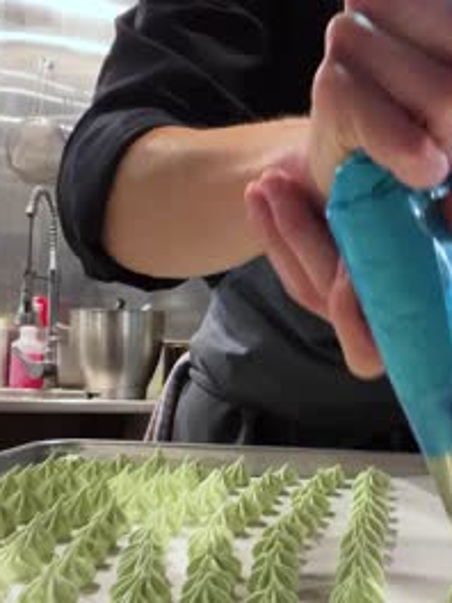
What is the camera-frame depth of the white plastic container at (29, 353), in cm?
251.4
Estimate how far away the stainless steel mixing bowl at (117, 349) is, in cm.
239.3
